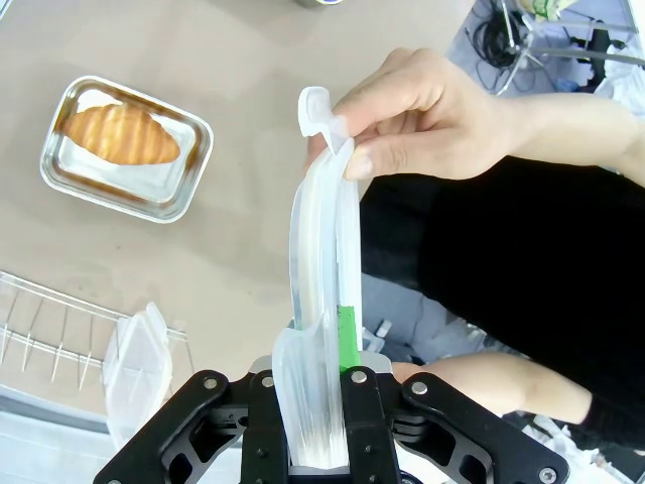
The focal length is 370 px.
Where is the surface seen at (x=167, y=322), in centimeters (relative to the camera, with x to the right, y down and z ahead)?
(-22.7, 10.5, 50.0)

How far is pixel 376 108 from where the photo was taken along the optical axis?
16.5 centimetres

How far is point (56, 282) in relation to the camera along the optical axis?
39.6 centimetres

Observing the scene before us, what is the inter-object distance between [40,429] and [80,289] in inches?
57.60

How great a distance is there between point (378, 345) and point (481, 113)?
6.367 feet

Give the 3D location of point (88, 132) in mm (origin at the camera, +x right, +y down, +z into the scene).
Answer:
(-259, -130, 334)

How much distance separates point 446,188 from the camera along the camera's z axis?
0.63 m

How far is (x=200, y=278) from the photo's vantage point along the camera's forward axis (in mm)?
502

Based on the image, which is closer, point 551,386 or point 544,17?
point 551,386

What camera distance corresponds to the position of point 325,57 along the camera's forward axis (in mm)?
466

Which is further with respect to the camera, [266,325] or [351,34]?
[266,325]

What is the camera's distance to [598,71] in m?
1.85

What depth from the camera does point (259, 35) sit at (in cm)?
41.2

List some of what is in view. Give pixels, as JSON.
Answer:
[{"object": "lid", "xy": [323, 292]}]

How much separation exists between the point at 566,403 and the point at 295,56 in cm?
58.5

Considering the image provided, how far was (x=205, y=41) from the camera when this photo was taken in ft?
1.26

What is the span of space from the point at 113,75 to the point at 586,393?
2.313 ft

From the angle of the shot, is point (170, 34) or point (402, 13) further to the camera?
point (402, 13)
